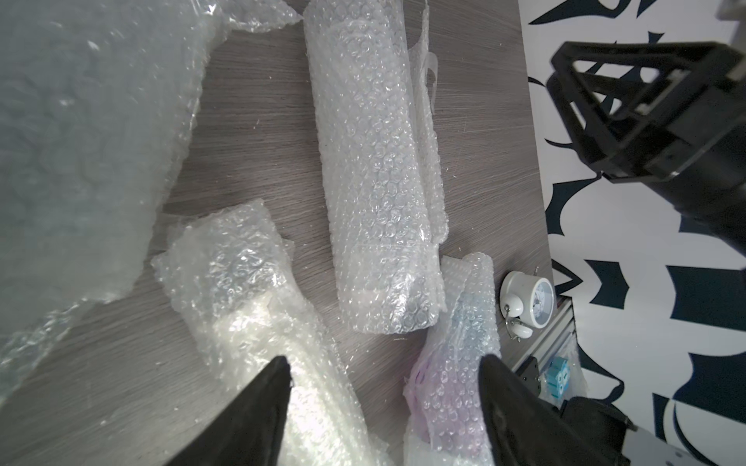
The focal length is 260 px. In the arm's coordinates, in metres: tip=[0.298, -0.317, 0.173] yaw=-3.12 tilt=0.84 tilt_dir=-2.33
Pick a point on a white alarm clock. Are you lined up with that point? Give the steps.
White alarm clock: at (527, 292)
Going straight down, the gripper lands at: (289, 316)
Error right in the image ≈ 0.365 m
Error up in the image ≈ -0.021 m (as if seen from straight overhead; perspective puts the point's pixel above the landing spot)
Image right, in the arm's axes = (cos(yaw), sin(yaw)) = (cos(-3.12), sin(-3.12)) = (-1.000, -0.022)
Image up, in the arm's axes = (-sin(yaw), cos(yaw)) = (0.022, -1.000)
Move = error right · image right + error up · image up = 0.365 · (-1.000, -0.022) + (-0.021) · (0.022, -1.000) = (-0.365, 0.013) m
New position = tip + move = (0.298, -0.317) + (-0.365, 0.013) = (-0.067, -0.304) m
Length of the move = √((-0.365)² + 0.013²) = 0.365 m
Lined up (within 0.02 m)? 0.365 ≥ 0.02, so no
